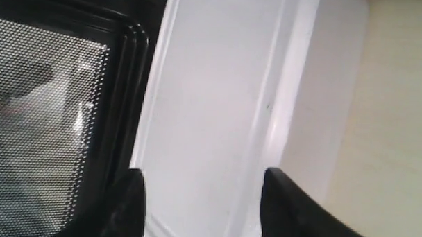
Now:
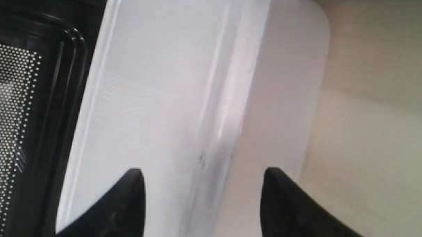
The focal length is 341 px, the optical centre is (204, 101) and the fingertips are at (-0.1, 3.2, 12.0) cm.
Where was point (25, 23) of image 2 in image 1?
[93, 18]
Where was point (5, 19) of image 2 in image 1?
[78, 14]
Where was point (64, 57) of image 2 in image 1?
[127, 50]
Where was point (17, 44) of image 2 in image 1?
[87, 37]
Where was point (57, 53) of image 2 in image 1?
[122, 45]
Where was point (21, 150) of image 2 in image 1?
[89, 144]
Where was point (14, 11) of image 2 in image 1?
[86, 7]
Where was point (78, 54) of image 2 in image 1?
[139, 46]
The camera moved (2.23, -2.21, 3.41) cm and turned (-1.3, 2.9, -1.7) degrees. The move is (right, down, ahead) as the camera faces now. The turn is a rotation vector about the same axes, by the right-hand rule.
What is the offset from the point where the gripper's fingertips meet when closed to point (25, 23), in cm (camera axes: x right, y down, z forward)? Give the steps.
Match in image 1: (93, 18)
Lens distortion: small
Corrected for the turn = (93, 18) rotated by (1.3, -2.9, 1.7) degrees = (76, 5)
Parallax in x = 76 - 25 = 51 px
Pixels from centre = 76 - 204 = -128 px
Depth = (focal length * move right - pixels from centre * move ahead) / parallax = (341 * 2.23 - (-128) * 3.41) / 51 = (760.43 - (-436.48)) / 51 = 1196.91 / 51 = 23.5 cm
Right of the camera ~ -12.2 cm
Down from the camera ~ -5.3 cm
Offset = (right, down, depth) - fingertips = (-12.2, -5.3, 23.5) - (-0.1, 3.2, 12.0) = (-12.1, -8.5, 11.5) cm
Between the fingers? no
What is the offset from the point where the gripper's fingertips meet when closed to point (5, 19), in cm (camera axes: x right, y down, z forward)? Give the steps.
Match in image 1: (78, 14)
Lens distortion: small
Corrected for the turn = (78, 14) rotated by (1.3, -2.9, 1.7) degrees = (60, 0)
Parallax in x = 60 - 5 = 55 px
Pixels from centre = 60 - 204 = -144 px
Depth = (focal length * move right - pixels from centre * move ahead) / parallax = (341 * 2.23 - (-144) * 3.41) / 55 = (760.43 - (-491.04)) / 55 = 1251.47 / 55 = 22.8 cm
Right of the camera ~ -13.2 cm
Down from the camera ~ -5.4 cm
Offset = (right, down, depth) - fingertips = (-13.2, -5.4, 22.8) - (-0.1, 3.2, 12.0) = (-13.1, -8.6, 10.8) cm
Between the fingers? no
